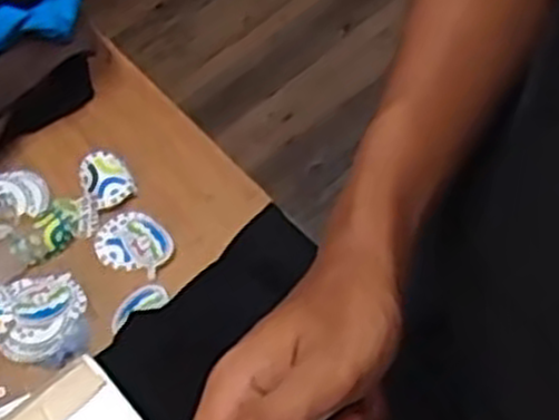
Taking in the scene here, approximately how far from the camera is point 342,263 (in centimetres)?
37.4

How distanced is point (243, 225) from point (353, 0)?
121.8 cm

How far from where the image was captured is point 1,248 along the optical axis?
775 millimetres

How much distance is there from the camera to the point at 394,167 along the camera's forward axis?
1.322ft

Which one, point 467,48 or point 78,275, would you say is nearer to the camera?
point 467,48

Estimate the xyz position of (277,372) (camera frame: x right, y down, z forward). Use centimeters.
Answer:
(-0.1, 6.3, 34.5)

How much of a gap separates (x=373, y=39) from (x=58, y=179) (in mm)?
1158

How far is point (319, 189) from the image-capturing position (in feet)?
5.47

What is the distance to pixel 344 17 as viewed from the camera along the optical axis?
187.0 cm

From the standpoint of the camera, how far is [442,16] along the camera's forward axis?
438mm

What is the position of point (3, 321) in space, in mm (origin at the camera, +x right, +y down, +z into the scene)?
(-231, 93, 742)

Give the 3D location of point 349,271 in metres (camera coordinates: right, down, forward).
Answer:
(0.029, 0.026, 0.368)

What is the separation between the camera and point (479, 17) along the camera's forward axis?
0.43m

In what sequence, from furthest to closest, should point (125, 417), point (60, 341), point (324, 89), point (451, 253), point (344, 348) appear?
point (324, 89), point (60, 341), point (125, 417), point (451, 253), point (344, 348)

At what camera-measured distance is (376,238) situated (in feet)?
1.24

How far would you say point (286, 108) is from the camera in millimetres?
1764

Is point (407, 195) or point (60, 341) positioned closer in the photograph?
point (407, 195)

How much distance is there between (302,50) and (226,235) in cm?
112.4

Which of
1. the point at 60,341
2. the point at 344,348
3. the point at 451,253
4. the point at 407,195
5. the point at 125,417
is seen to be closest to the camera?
the point at 344,348

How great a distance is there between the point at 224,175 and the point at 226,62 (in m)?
1.05

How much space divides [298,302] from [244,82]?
145.2 centimetres

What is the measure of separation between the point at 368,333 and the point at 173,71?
4.964 feet

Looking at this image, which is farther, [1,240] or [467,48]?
[1,240]
